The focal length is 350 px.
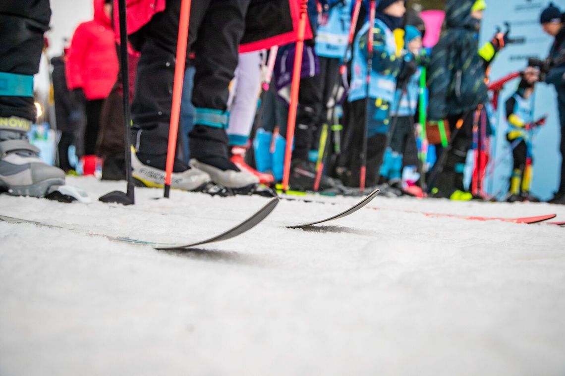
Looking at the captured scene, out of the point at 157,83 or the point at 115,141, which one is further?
the point at 115,141

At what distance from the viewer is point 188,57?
1534 millimetres

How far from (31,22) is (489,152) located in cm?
618

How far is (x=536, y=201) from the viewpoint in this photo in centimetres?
334

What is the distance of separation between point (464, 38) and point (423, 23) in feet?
1.82

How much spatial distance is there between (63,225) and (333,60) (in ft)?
8.01

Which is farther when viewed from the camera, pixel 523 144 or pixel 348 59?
pixel 523 144

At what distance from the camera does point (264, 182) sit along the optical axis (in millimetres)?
2307

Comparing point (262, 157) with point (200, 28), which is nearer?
point (200, 28)

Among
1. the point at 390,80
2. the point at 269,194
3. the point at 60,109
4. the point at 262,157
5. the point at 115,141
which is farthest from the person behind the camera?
the point at 60,109

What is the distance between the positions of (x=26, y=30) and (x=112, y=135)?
3.97 feet

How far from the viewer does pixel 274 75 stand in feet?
9.45

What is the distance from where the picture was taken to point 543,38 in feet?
19.1

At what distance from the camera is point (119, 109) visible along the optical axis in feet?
7.14

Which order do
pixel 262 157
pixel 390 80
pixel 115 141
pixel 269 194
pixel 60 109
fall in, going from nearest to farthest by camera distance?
pixel 269 194, pixel 115 141, pixel 390 80, pixel 262 157, pixel 60 109

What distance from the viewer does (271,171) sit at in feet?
10.8

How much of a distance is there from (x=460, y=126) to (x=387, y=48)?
4.27 feet

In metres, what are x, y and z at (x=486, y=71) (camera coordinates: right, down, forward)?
(2.03, -1.17, 3.47)

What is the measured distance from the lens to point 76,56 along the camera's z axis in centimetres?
282

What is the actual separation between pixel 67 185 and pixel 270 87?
2737mm

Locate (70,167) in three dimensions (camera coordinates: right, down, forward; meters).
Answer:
(-2.17, -0.21, 3.57)

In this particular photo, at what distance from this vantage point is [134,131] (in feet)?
4.46

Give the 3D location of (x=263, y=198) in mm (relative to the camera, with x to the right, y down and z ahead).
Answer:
(-65, 38, 1215)
